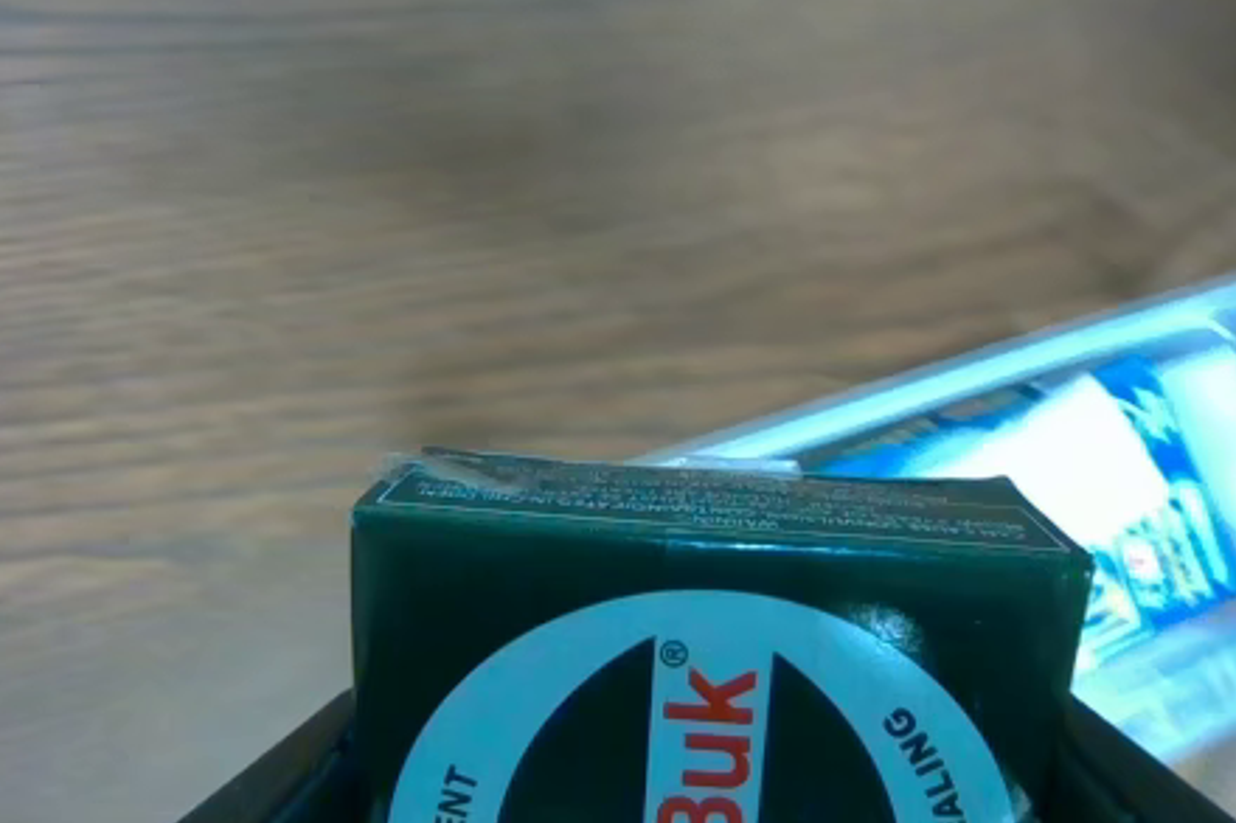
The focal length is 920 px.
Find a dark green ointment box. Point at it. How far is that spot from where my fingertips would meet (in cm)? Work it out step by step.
Where the fingertips would meet: at (667, 735), depth: about 9.5 cm
Dark green ointment box: at (714, 672), depth: about 7.4 cm
Ahead = object depth - fingertip depth = 7.4 - 9.5 = -2.1 cm
Right of the fingertips: about 0.4 cm
Down from the fingertips: about -1.3 cm
Distance = sqrt(ahead^2 + right^2 + down^2) = sqrt((-2.1)^2 + 0.4^2 + (-1.3)^2) = 2.5 cm
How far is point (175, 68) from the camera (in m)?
0.352
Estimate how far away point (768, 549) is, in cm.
7.3
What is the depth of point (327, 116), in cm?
36.0
